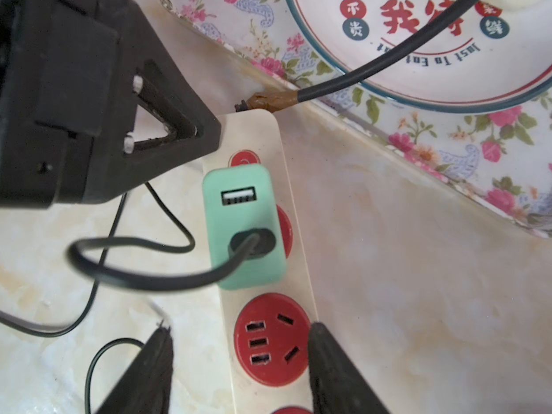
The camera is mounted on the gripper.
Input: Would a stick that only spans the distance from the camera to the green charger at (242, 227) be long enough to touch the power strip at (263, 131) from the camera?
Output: no
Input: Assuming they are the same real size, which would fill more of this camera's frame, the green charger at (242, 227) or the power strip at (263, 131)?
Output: the green charger
